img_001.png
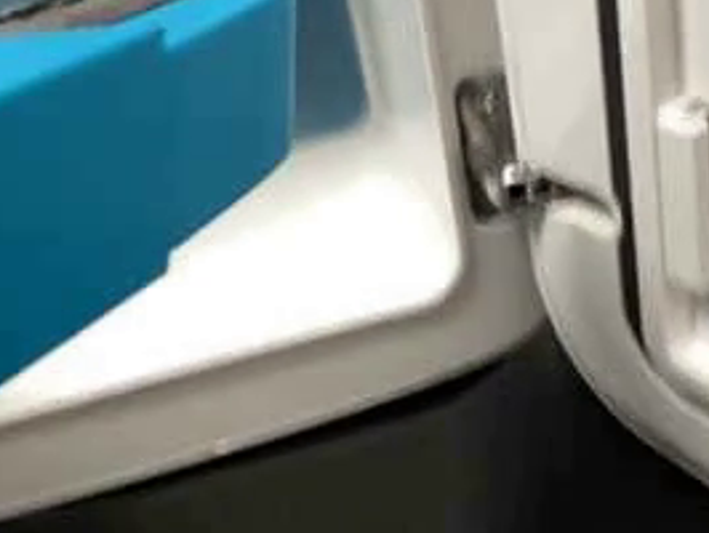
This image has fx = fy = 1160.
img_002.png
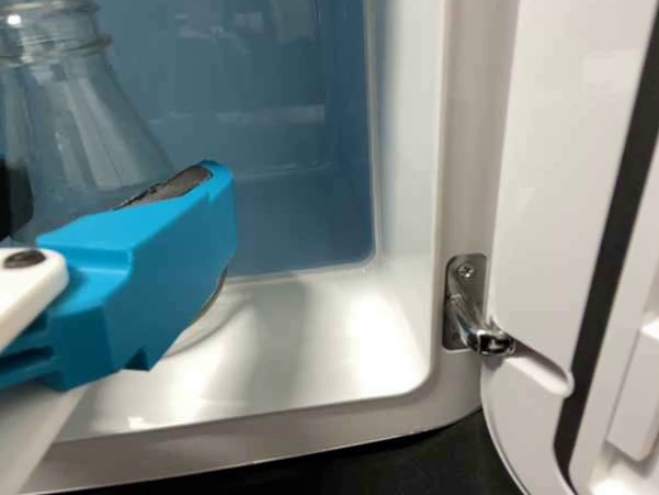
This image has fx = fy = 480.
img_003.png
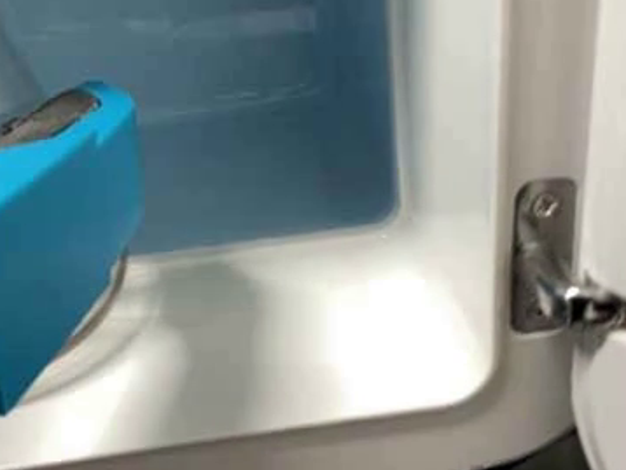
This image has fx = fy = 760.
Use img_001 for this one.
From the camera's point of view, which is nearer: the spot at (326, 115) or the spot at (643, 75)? the spot at (643, 75)
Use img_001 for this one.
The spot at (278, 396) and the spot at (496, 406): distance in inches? 1.9 inches
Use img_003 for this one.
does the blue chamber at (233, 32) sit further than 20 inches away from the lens no
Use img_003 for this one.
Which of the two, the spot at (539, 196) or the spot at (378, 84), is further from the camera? the spot at (378, 84)
